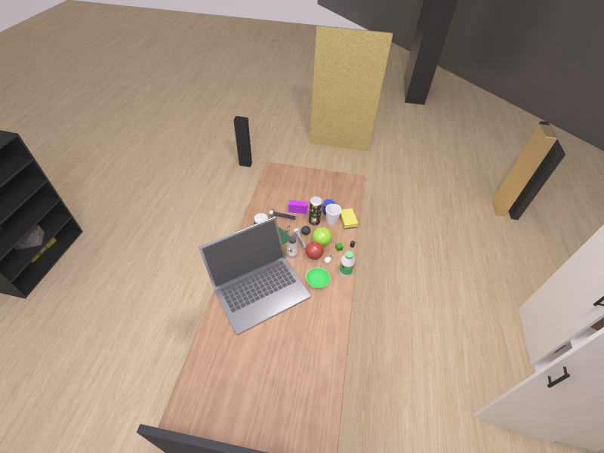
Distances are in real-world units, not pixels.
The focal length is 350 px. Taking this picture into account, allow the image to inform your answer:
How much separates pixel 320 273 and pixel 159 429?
28.51 inches

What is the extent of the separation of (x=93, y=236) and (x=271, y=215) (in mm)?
1421

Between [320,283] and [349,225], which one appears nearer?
[320,283]

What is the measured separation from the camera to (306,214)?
1591mm

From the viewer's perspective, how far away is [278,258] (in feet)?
4.56

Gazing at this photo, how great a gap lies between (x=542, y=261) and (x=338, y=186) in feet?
5.03

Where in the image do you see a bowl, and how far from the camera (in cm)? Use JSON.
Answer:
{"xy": [318, 278], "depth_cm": 135.6}

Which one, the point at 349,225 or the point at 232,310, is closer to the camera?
the point at 232,310

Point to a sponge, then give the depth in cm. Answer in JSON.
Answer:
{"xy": [348, 219], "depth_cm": 153.5}

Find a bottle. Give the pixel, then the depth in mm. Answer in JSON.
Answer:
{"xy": [346, 264], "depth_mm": 1311}

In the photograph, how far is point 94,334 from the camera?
1.83 m

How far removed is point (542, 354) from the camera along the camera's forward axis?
1.72 metres

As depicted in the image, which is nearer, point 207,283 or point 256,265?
point 256,265

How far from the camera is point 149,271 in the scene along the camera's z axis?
2.10m

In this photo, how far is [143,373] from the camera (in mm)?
1709

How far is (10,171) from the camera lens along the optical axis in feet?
5.80

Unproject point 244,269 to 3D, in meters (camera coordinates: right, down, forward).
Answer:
(-0.220, 0.163, 1.329)

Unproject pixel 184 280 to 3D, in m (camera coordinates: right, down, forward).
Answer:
(-0.698, 0.321, 2.070)

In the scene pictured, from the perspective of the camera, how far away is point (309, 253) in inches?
54.22

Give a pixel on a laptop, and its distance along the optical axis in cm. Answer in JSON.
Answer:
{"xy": [252, 275], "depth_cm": 134.6}

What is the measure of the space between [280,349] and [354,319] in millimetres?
860
